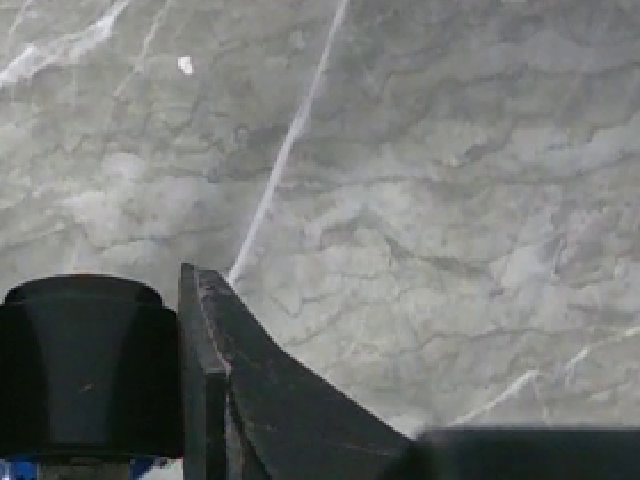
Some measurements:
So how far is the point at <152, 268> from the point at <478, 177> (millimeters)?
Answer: Measured in 3D, the distance from the point at <152, 268> to the point at <478, 177> is 91 millimetres.
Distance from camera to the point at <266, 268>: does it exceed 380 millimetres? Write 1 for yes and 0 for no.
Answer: 0
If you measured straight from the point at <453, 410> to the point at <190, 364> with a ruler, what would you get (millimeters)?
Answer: The real-world distance between the point at <453, 410> and the point at <190, 364> is approximately 178 millimetres.
